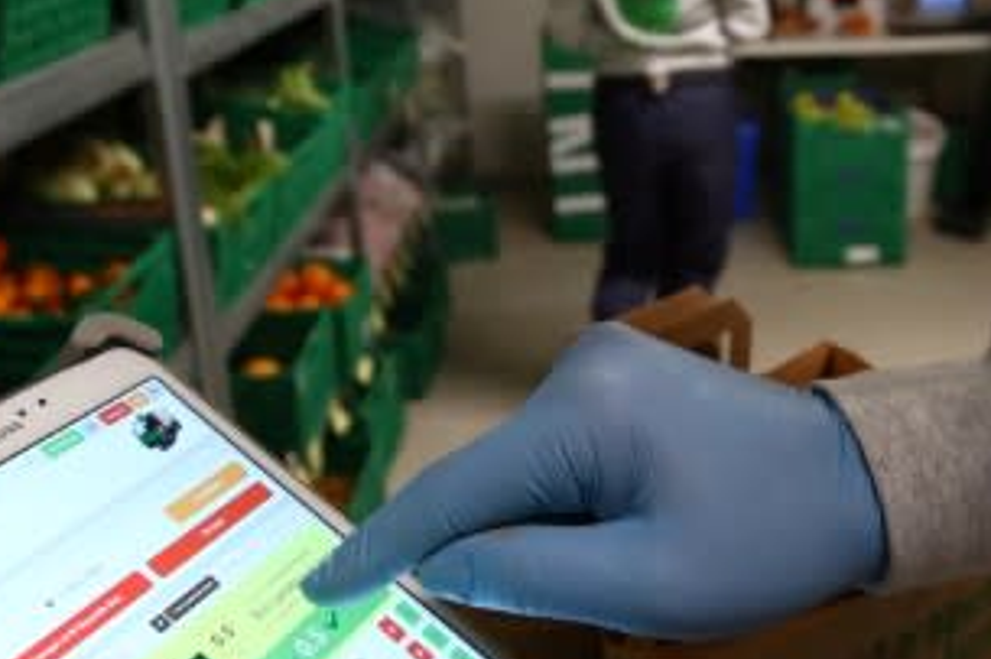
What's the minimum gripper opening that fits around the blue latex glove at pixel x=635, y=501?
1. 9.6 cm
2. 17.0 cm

1

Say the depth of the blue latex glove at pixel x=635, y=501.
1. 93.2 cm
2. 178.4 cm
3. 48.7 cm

3

